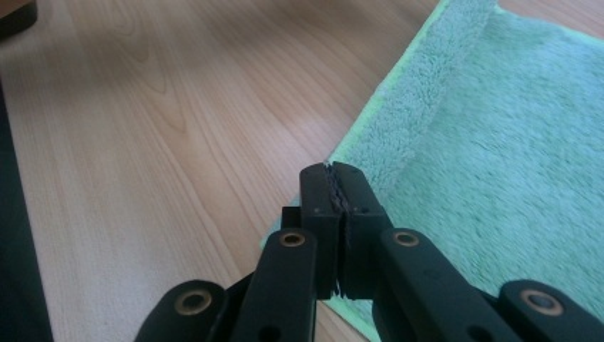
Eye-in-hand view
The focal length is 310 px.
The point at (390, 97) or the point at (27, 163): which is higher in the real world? point at (390, 97)
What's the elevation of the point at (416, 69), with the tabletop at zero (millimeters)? 23
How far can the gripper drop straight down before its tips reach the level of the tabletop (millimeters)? 57
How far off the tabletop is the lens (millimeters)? 159
